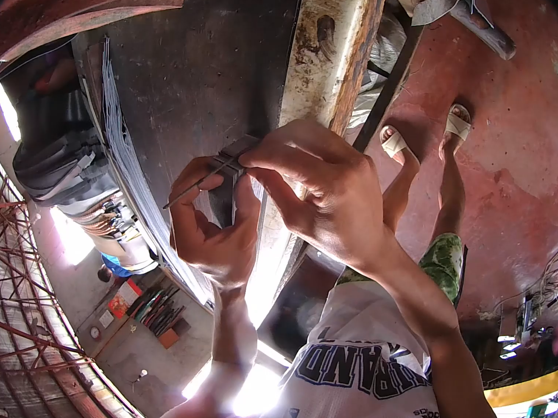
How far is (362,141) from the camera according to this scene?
19.27 inches

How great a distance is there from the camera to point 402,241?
1259 mm

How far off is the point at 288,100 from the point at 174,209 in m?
0.124

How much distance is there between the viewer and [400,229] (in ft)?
4.036

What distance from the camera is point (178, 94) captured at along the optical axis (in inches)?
9.02

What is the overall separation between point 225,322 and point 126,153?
40.9cm

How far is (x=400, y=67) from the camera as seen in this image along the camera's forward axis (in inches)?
16.69

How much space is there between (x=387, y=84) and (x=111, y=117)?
0.615m

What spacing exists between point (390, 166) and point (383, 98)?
2.043ft

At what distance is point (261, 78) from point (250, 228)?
12.9 centimetres

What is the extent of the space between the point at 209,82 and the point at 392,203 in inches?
27.26

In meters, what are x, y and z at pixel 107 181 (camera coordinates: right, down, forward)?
(-0.711, -0.120, 0.737)

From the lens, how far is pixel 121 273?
2.060m

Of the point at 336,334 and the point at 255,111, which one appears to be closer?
the point at 255,111

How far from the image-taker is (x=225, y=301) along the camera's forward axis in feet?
0.773

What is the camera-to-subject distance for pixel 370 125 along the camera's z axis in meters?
0.478

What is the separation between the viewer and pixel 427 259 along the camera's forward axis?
1.566 ft

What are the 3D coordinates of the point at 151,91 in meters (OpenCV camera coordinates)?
(-0.181, -0.170, 0.255)

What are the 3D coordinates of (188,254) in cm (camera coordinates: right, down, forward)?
(-7.3, 3.7, 17.2)
